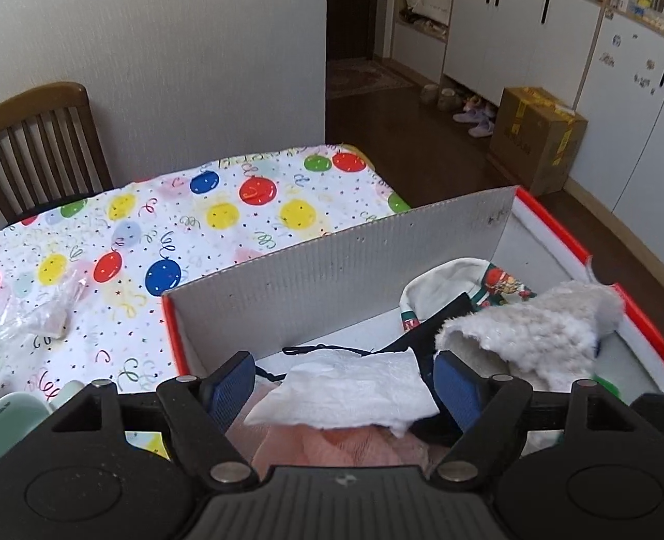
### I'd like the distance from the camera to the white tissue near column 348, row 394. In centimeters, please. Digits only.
18.0

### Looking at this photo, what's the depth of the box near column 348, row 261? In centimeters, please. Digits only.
26.9

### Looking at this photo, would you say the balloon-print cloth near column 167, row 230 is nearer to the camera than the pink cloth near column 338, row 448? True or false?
False

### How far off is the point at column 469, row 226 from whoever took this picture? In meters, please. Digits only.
0.301

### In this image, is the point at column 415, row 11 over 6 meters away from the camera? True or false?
False

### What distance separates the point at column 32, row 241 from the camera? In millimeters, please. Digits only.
393

